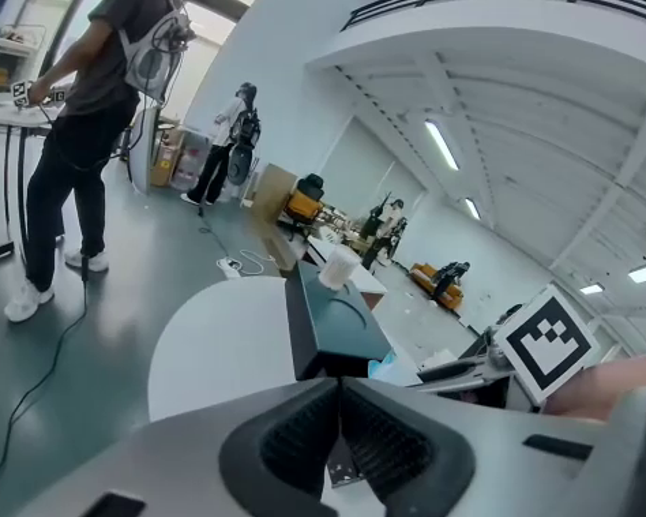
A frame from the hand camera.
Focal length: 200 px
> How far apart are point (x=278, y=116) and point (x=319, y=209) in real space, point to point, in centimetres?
About 173.5 cm, straight-line.
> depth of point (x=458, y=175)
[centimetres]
I'd estimate 399.6 cm.
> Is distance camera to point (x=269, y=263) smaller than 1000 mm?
no
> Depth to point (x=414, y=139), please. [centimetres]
It's roughly 394.0 cm from the lens.
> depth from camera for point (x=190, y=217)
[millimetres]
Depth: 1967 mm.
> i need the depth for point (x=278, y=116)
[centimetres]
299.9 cm or so.
